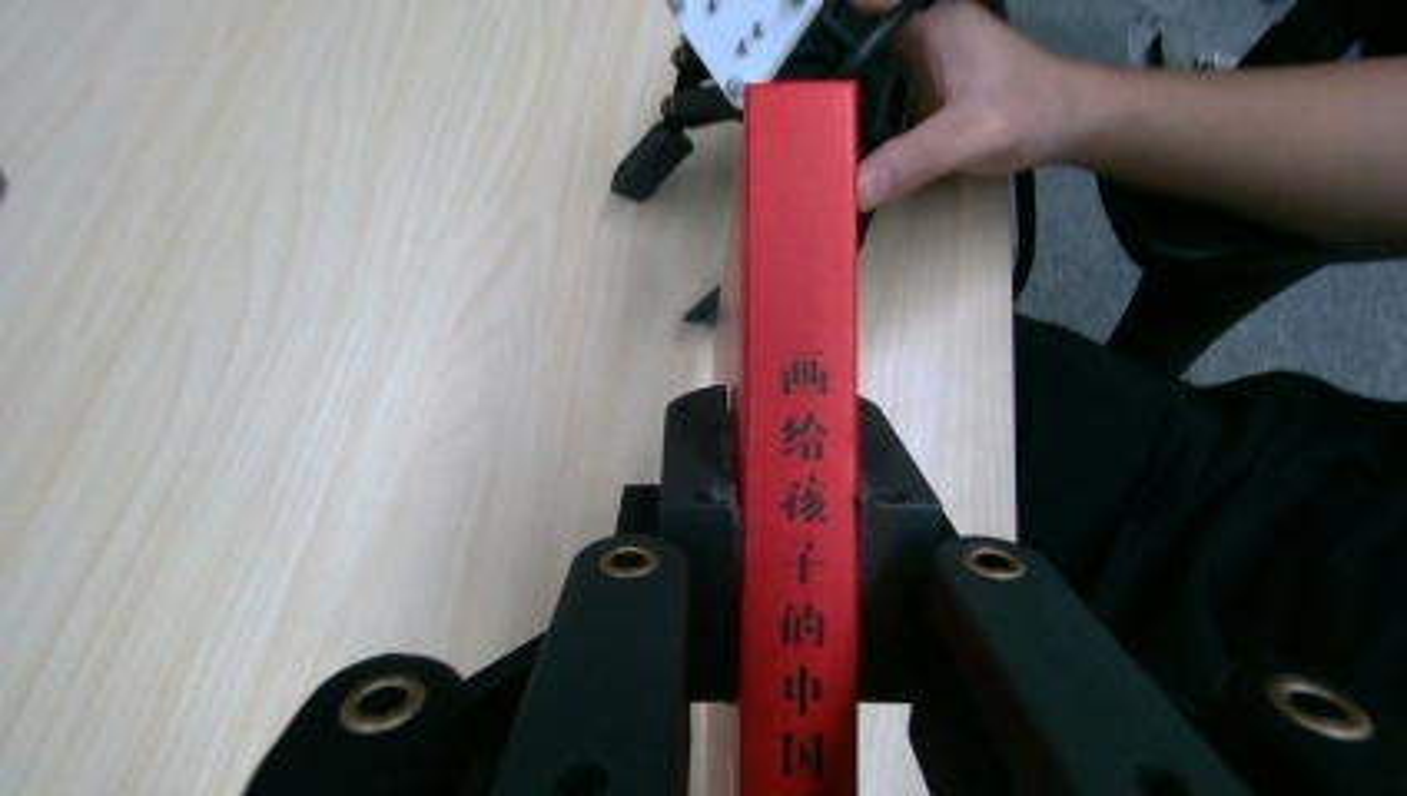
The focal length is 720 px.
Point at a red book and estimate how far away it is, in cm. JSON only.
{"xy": [798, 406], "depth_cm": 7.9}
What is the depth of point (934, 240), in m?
0.356
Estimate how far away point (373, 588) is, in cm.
28.5
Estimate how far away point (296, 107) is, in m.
0.376
